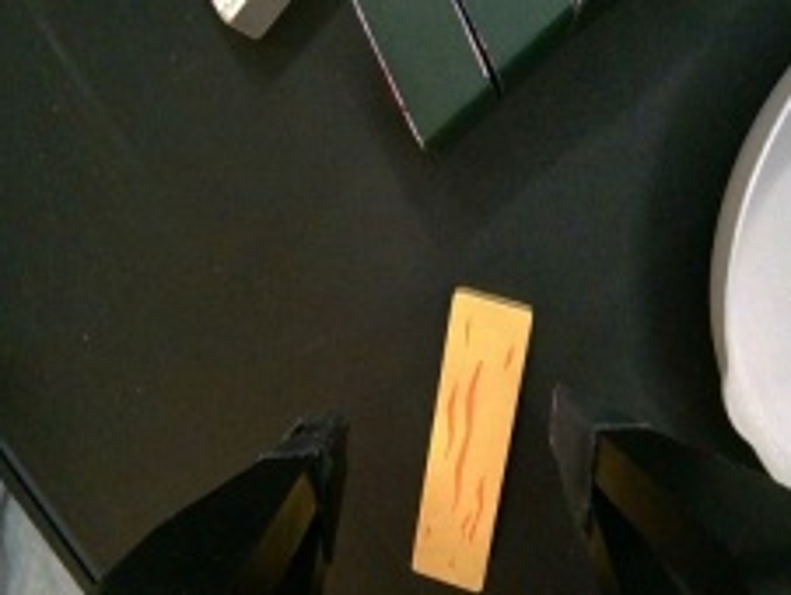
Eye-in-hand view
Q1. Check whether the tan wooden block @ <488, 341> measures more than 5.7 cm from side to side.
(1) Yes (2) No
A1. (2) No

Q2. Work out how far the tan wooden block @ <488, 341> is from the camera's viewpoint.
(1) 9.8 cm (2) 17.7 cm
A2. (2) 17.7 cm

